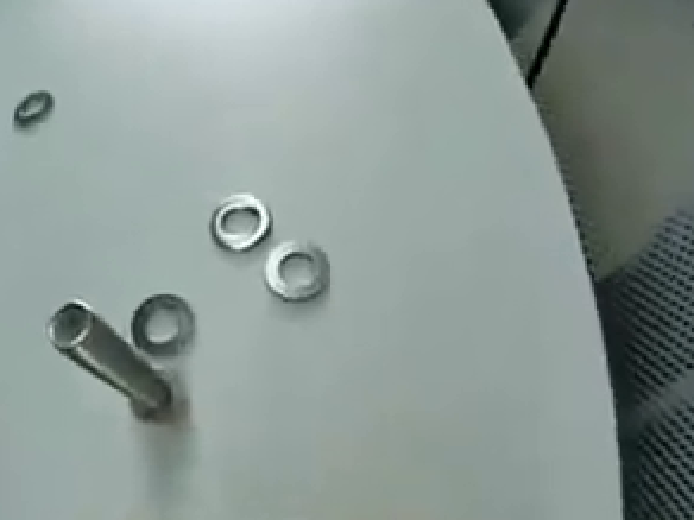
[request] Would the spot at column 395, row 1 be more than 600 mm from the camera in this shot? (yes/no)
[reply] No
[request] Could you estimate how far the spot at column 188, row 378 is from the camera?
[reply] The spot at column 188, row 378 sits about 134 mm away.
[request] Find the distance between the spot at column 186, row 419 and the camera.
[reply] The camera is 128 mm from the spot at column 186, row 419.
